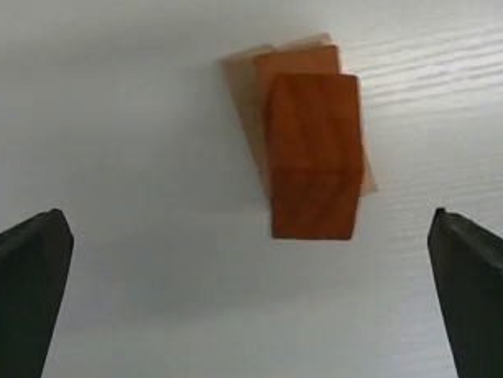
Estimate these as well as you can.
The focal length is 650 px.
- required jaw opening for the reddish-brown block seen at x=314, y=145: 3 centimeters
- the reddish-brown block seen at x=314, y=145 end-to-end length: 6 centimeters
